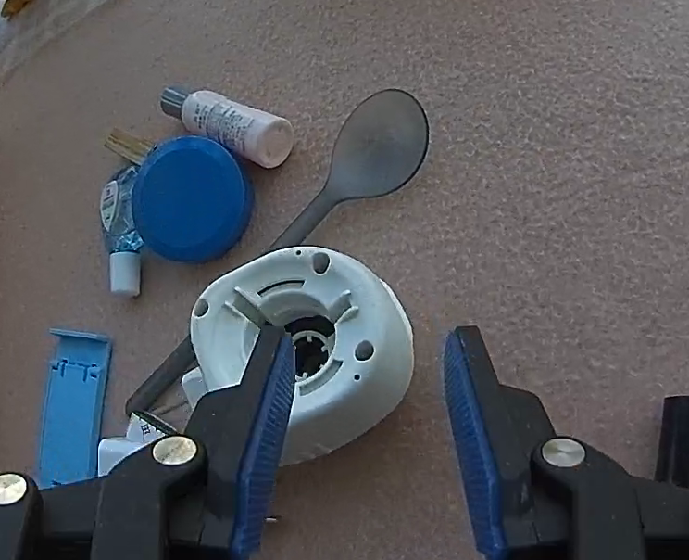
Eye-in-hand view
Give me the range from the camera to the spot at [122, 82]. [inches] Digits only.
11
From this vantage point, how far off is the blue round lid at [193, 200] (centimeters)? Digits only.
21
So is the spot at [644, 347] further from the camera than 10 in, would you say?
no
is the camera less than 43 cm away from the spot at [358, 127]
yes
